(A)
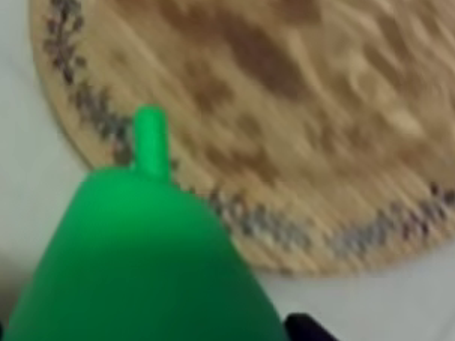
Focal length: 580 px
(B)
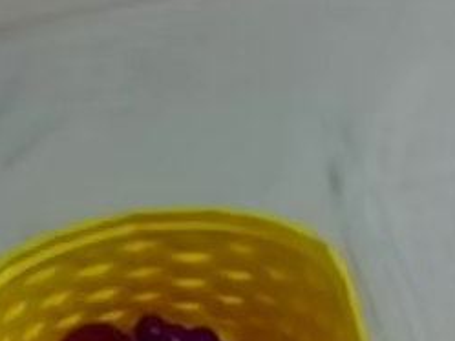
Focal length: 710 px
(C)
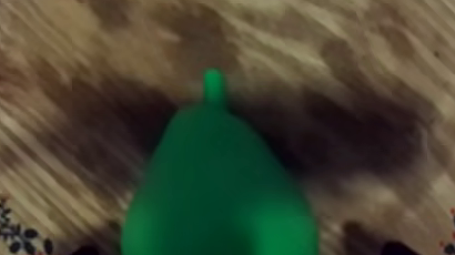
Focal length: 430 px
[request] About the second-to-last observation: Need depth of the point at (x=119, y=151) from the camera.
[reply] 50.1 cm
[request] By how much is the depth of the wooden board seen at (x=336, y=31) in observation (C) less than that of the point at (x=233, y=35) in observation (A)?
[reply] 15.6 cm
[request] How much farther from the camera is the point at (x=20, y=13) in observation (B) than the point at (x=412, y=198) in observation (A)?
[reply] 26.5 cm
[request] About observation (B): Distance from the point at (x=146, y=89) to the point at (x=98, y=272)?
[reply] 20.7 cm
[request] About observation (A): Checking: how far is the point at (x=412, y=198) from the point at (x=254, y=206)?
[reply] 9.0 cm
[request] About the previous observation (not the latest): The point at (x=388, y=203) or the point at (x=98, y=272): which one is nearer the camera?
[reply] the point at (x=98, y=272)
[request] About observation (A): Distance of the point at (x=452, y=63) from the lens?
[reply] 32.2 cm
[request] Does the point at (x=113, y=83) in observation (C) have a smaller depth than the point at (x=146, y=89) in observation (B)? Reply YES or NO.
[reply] YES
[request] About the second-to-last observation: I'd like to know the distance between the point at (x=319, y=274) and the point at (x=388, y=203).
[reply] 14.9 cm
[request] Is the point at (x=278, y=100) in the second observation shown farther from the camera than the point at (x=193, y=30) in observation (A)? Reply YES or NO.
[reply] YES
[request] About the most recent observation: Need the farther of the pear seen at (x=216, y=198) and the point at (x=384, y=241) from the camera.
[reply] the point at (x=384, y=241)
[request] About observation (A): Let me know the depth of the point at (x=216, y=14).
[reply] 32.5 cm
